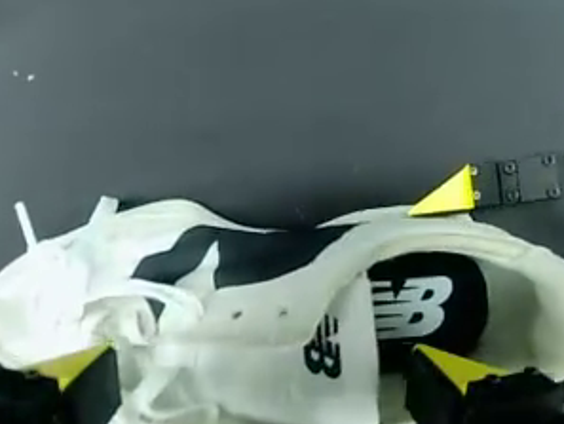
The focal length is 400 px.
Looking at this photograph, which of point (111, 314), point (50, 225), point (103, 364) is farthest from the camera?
point (50, 225)

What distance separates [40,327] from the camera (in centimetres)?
15.9

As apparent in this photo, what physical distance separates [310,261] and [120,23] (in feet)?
0.632

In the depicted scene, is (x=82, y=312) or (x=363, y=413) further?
(x=82, y=312)

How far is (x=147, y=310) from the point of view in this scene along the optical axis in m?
0.138

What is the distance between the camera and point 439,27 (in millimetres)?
220

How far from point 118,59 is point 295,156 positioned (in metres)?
0.123

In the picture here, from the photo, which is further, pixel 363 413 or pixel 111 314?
pixel 111 314

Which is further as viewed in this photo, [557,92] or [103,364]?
[557,92]

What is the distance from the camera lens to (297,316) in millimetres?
120

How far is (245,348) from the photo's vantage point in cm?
12.0

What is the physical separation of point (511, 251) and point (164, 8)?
22.8 cm

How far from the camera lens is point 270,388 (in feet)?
0.377

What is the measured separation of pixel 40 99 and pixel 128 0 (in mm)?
85

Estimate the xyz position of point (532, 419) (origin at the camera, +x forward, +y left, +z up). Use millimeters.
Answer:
(58, -49, -39)

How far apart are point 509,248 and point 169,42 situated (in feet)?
0.680

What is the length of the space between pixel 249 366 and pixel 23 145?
0.665 feet

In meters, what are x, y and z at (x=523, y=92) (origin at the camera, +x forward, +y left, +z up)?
(0.220, -0.159, 0.078)

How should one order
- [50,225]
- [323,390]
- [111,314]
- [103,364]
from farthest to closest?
[50,225] → [111,314] → [323,390] → [103,364]

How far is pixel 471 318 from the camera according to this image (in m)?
0.175

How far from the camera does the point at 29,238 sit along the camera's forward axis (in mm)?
212

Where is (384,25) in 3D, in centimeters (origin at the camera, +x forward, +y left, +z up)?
(21.9, -6.3, 11.2)

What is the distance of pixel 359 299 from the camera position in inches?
4.93
